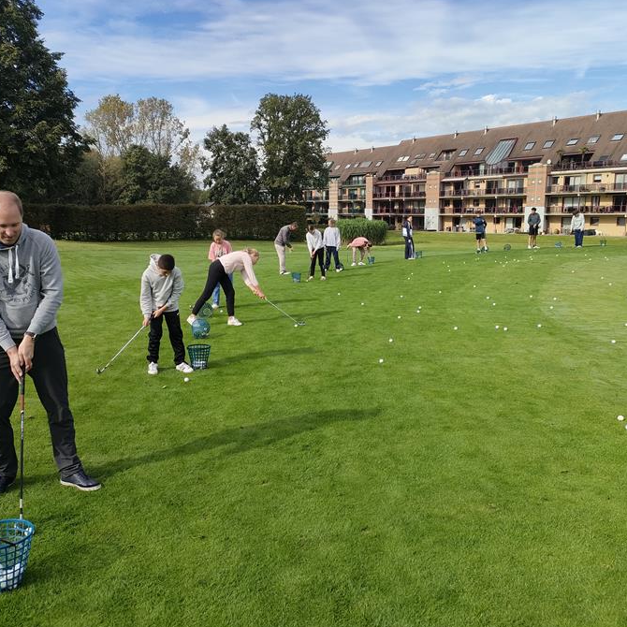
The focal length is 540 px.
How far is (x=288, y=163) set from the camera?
241 feet

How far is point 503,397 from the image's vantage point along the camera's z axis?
25.1ft

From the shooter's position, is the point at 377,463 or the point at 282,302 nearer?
the point at 377,463

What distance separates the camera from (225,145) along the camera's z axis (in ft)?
229

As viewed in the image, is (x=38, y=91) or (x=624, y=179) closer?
(x=38, y=91)

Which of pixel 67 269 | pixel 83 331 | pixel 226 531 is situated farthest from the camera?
pixel 67 269

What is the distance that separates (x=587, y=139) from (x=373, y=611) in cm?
8803

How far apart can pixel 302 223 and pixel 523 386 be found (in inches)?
1935

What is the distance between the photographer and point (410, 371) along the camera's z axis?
29.4 feet

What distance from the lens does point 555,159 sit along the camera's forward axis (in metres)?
79.1

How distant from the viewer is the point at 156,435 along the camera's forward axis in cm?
643

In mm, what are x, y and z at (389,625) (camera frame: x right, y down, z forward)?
(489, 2002, 3514)

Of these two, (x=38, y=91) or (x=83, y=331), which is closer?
(x=83, y=331)

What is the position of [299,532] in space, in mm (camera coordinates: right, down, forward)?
(-111, 1794, 4473)

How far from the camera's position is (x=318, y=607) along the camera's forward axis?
12.0 ft

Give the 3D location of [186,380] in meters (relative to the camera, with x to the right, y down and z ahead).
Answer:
(-1.97, 1.04, 8.46)

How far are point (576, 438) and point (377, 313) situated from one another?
8206mm

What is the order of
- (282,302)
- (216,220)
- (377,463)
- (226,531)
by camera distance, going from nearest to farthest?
(226,531) → (377,463) → (282,302) → (216,220)

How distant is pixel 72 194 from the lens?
6029cm

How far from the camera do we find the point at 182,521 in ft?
15.2

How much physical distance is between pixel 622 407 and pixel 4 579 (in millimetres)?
7095

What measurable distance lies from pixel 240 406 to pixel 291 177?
224 feet

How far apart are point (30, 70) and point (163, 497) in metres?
46.4
